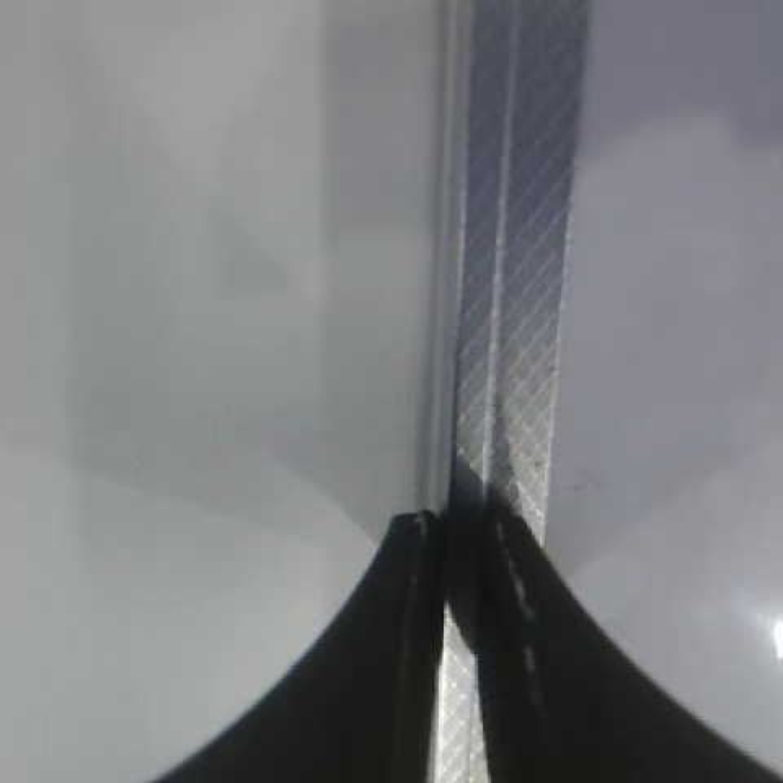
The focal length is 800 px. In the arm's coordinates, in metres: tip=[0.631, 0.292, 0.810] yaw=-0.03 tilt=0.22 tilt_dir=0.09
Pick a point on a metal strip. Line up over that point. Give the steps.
Metal strip: at (517, 53)
Going straight down, the gripper lands at: (435, 532)
Gap right in the image ≈ 0.011 m
Gap up in the image ≈ 0.077 m
Image right, in the arm's axes = (cos(yaw), sin(yaw)) = (cos(-0.03), sin(-0.03)) = (1.000, -0.030)
Image up, in the arm's axes = (-sin(yaw), cos(yaw)) = (0.030, 1.000)
Move = gap right · image right + gap up · image up = 0.011 · (1.000, -0.030) + 0.077 · (0.030, 1.000) = (0.013, 0.077) m
Target = tip + move = (0.631, 0.292) + (0.013, 0.077) = (0.644, 0.369) m
Length of the move = √(0.013² + 0.077²) = 0.078 m
Lined up already (within 0.02 m)? 0.078 ≥ 0.02, so no
